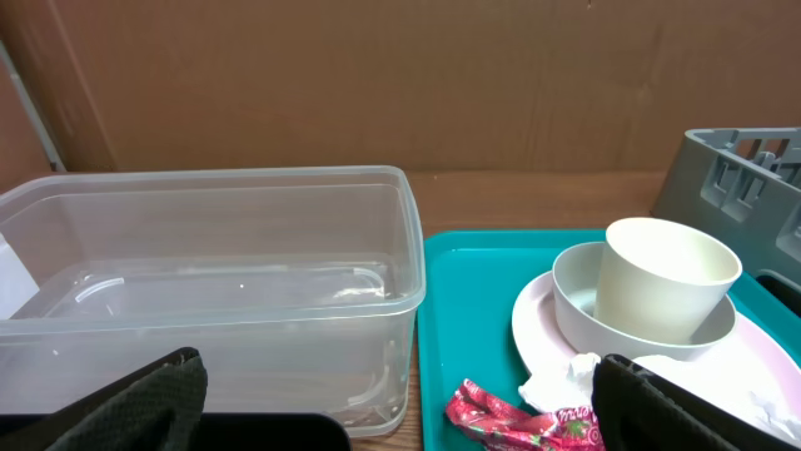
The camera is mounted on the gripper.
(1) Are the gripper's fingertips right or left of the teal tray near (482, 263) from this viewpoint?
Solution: left
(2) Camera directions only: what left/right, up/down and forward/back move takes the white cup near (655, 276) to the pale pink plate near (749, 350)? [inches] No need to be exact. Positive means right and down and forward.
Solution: (4, 2, 2)
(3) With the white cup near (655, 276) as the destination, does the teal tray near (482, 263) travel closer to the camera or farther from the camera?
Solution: closer
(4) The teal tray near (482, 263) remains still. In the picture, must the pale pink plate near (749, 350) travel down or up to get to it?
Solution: up
